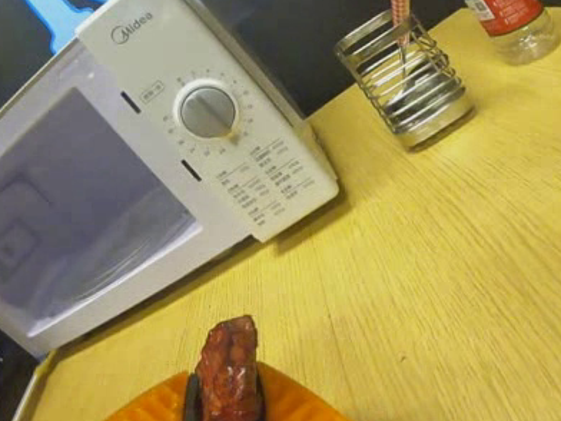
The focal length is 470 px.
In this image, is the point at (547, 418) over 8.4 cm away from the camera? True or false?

True

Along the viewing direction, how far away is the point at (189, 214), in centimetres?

36.4

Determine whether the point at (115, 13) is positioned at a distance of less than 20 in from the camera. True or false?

True

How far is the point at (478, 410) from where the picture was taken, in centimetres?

14.5

